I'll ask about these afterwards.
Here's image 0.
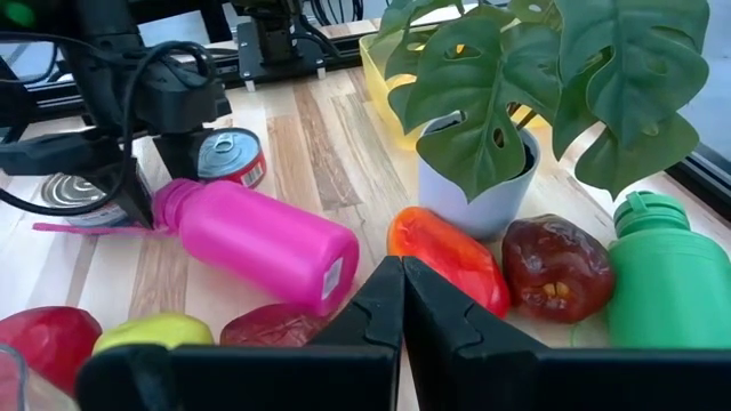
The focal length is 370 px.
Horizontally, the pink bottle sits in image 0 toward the left.
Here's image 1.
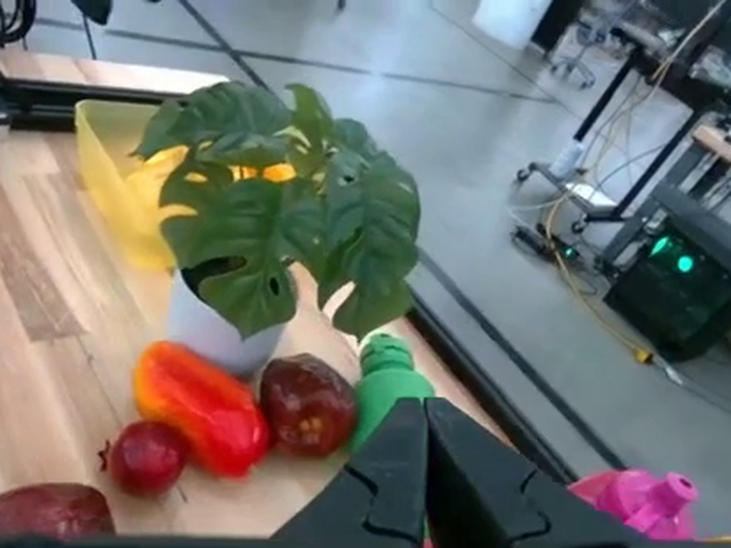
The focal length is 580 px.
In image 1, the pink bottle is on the right.
